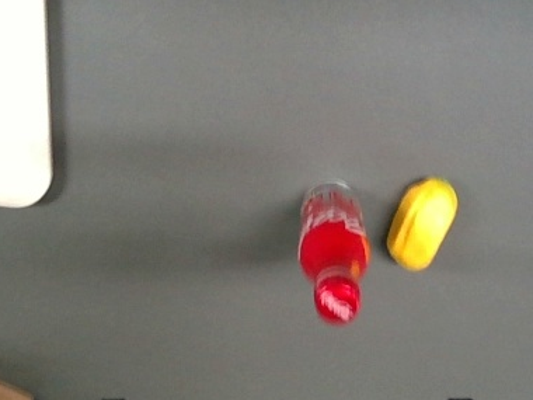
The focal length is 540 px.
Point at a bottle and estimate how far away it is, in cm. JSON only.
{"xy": [334, 250], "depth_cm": 35.2}
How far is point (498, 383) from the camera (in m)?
0.55
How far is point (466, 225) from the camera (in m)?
0.49
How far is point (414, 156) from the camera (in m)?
0.47
